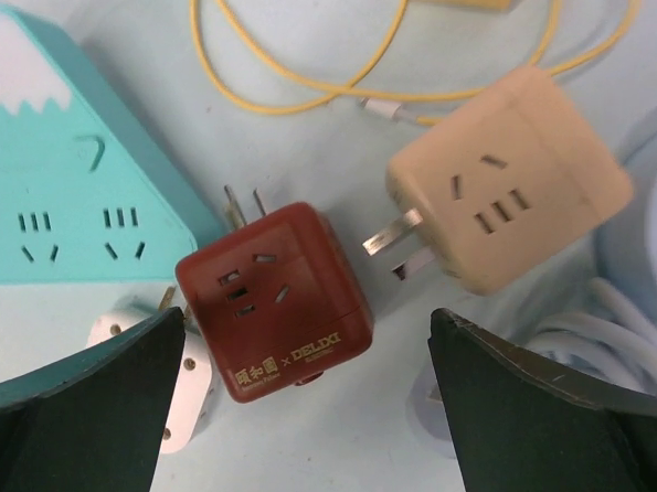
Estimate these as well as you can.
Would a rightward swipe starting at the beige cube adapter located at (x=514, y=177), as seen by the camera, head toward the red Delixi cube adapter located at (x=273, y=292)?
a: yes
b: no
b: no
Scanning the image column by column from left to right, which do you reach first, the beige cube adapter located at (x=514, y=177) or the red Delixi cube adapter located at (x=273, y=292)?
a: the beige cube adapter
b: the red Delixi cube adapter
b: the red Delixi cube adapter
